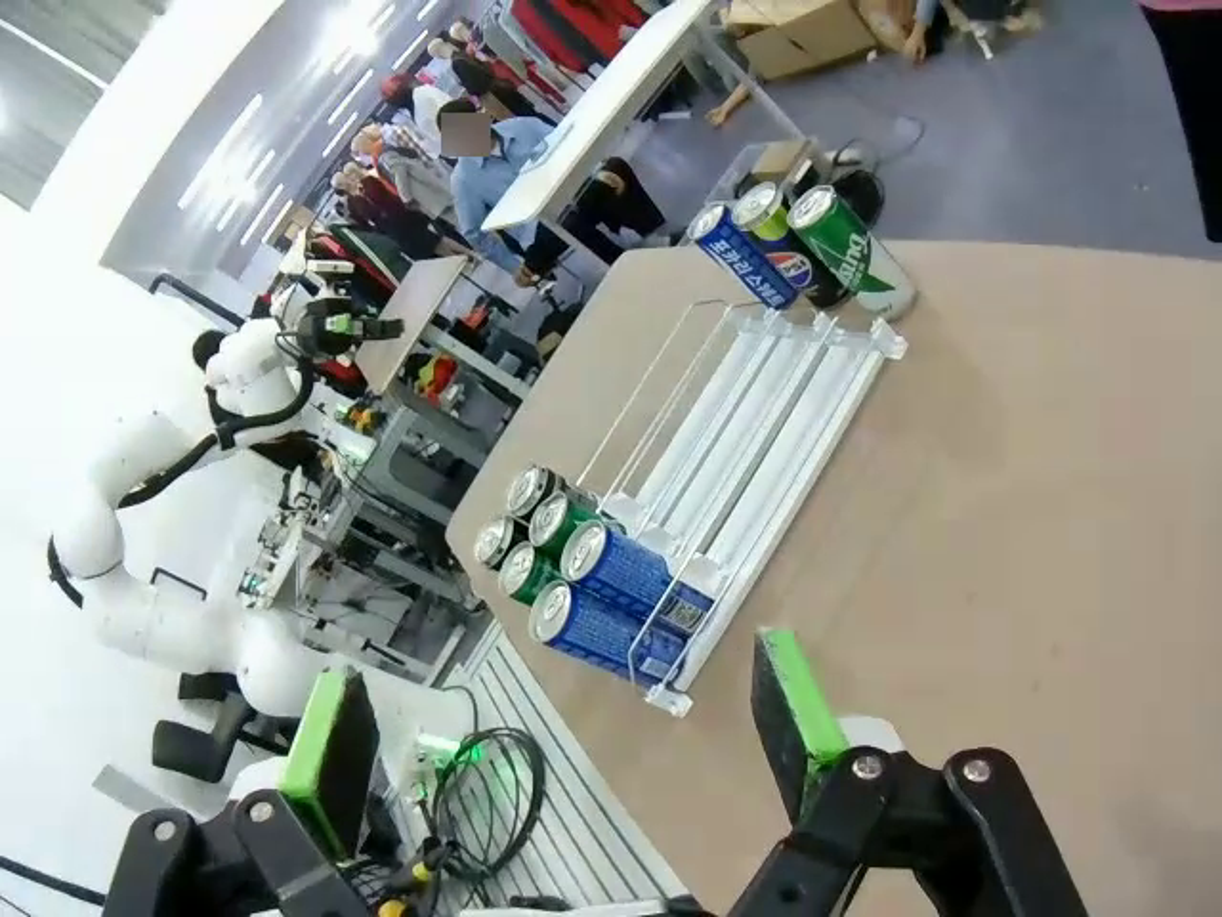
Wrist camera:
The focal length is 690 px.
When the green can near [829, 228] is pulled away from the blue can near [575, 621], which side of the green can near [829, 228] goes first, left or right?

Right

To crop this photo so the blue can near [575, 621] is cut out but the green can near [829, 228] stays in, which side should be trimmed: left or right?

Left

Compared with the green can near [829, 228], does the blue can near [575, 621] have more room between it and the photo's top edge?

Yes

Sweeping your gaze up the frame from its lower edge, which would you notice first, the green can near [829, 228] or the blue can near [575, 621]?

The blue can

